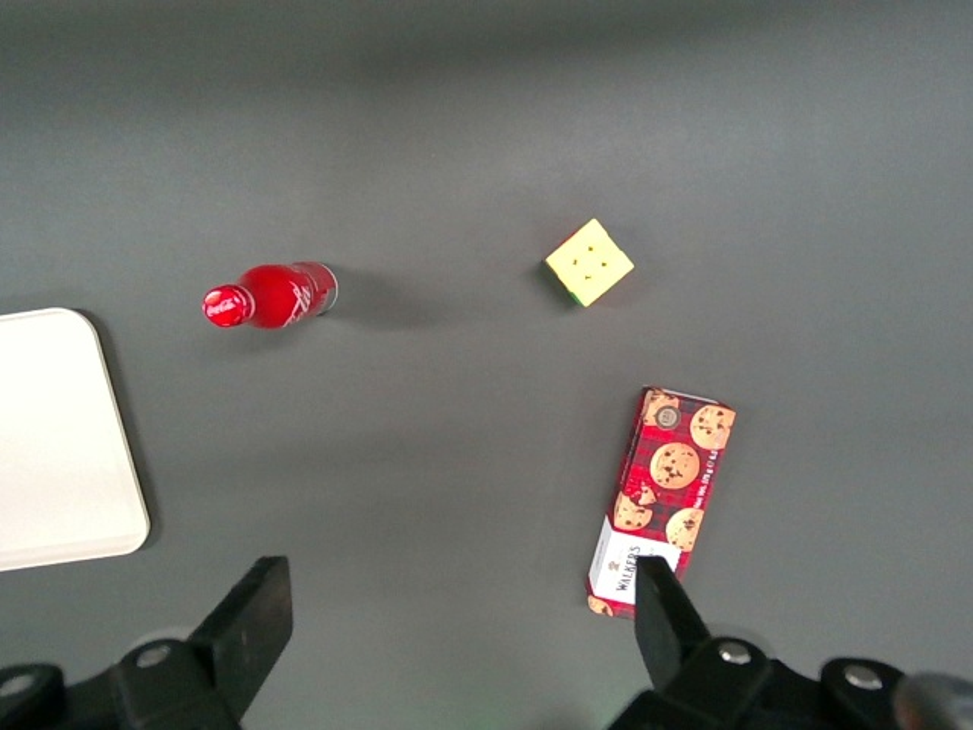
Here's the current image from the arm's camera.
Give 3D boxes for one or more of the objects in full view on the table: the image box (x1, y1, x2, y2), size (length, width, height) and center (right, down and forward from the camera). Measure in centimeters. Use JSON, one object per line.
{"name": "red bottle", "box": [202, 262, 338, 328], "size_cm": [5.1, 4.4, 18.3], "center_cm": [-16.5, -6.1, 48.7]}

